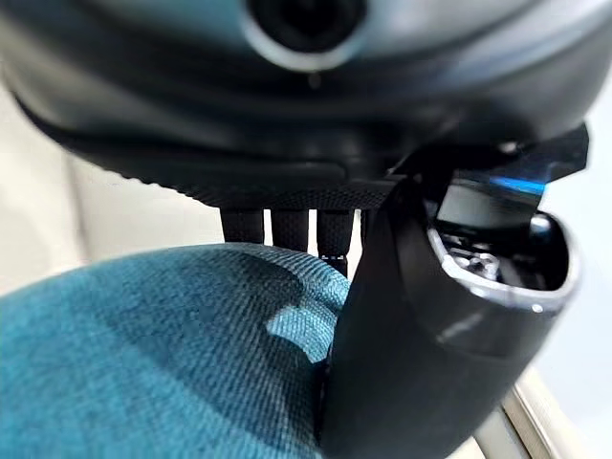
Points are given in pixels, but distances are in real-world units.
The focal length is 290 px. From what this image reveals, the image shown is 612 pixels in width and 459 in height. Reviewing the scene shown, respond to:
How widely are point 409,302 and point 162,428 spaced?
61 mm

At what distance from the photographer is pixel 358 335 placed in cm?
6.7

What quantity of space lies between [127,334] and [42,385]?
0.062 ft

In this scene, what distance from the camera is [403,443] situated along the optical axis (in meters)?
0.07

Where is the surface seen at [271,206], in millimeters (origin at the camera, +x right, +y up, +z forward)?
(-14, 10, 82)

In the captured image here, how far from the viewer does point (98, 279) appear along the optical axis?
0.279ft

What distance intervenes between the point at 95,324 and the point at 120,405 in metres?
0.02

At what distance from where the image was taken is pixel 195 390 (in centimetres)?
7.0

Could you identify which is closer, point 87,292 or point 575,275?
point 575,275

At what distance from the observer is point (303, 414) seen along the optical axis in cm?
7.4

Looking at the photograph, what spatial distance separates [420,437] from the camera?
6.5cm

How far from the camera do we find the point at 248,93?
4.7 cm

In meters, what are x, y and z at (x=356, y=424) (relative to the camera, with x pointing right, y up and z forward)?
(0.009, -0.044, 0.069)

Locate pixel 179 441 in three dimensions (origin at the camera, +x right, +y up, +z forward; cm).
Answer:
(-3.1, -4.4, 6.4)

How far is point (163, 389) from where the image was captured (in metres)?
0.07

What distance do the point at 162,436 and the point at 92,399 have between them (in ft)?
0.06

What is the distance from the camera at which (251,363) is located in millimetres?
75

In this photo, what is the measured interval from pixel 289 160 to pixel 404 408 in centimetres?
5.8

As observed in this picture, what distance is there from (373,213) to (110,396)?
0.08 m

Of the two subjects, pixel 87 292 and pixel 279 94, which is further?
pixel 87 292
